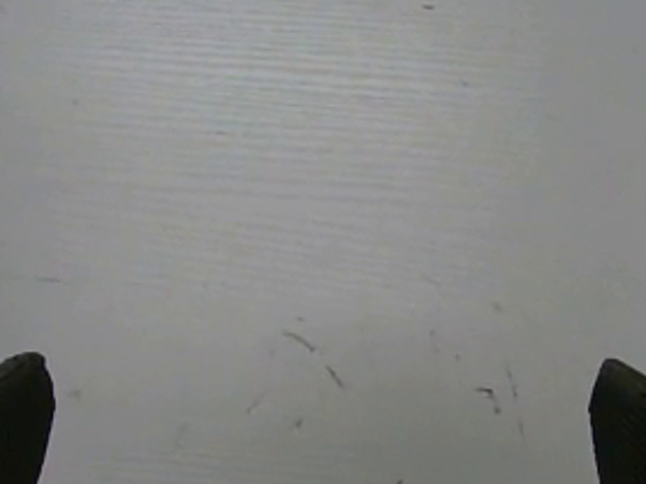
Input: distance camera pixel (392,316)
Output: 401 mm
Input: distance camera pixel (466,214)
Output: 404 mm
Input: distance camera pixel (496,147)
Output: 406 mm
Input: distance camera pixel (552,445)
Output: 393 mm
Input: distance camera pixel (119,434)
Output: 402 mm
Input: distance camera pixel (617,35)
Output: 408 mm
